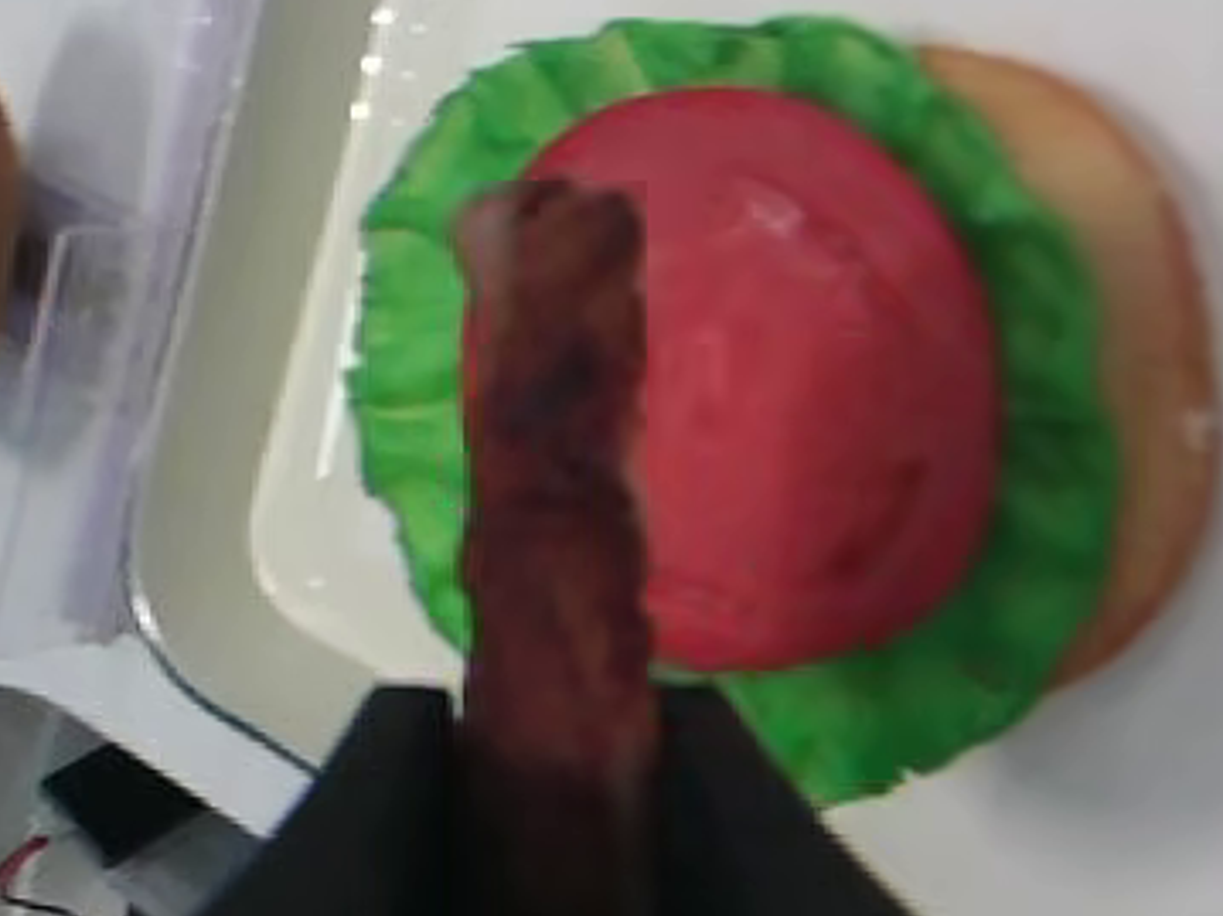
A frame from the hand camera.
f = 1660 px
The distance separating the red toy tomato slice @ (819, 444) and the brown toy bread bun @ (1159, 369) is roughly 45 millimetres.
